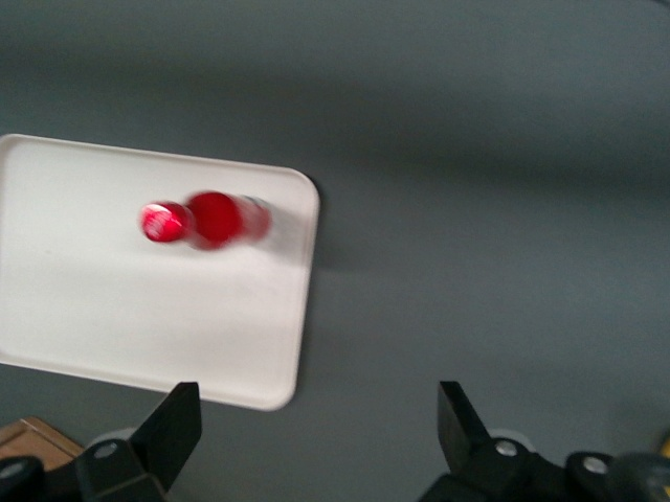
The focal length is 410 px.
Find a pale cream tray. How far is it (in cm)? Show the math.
Location: (127, 303)
Edge pixels: (131, 386), (162, 154)
Span in the image = √((162 − 131)² + (386 − 154)²) = 234 px
True span ≈ 27.0 cm
Depth = focal length × true span ÷ span in the image = 410 × 27.0 ÷ 234 = 47.3 cm
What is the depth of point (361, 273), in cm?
44.3
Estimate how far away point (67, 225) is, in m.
0.46
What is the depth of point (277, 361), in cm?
45.3
